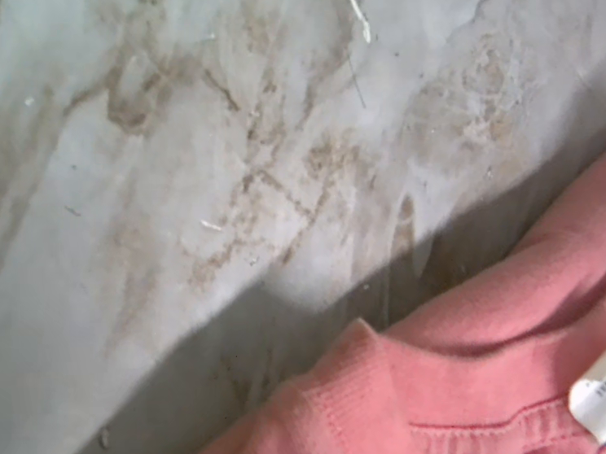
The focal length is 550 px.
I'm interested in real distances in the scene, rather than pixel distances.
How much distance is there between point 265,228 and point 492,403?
0.221 ft

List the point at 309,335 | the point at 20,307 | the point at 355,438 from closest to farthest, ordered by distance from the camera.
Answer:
1. the point at 20,307
2. the point at 355,438
3. the point at 309,335

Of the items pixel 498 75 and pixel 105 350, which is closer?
pixel 105 350

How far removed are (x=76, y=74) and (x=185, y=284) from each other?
0.043 meters

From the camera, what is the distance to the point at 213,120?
11.3cm

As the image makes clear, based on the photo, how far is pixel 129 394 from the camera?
10.0 centimetres

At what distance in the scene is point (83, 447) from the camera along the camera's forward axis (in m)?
0.094

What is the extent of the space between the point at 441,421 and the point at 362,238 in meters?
0.044

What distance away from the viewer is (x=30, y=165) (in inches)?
3.46

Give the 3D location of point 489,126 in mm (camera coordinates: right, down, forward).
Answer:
(52, -27, 179)

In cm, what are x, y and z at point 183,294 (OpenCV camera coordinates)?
(-2.5, 1.3, 10.9)

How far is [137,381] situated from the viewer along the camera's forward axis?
0.102m

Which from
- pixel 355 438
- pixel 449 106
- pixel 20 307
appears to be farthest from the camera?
pixel 449 106

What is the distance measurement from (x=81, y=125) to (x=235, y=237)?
40mm

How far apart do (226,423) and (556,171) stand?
0.472 ft

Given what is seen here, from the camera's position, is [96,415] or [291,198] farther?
[291,198]

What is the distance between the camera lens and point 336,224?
0.452 ft

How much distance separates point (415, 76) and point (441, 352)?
6.8 centimetres

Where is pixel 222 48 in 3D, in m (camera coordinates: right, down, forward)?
(-0.017, -0.034, 0.115)

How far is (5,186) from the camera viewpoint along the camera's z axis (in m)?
0.085

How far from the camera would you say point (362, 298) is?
0.144 metres

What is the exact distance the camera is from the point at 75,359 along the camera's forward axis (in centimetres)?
9.3
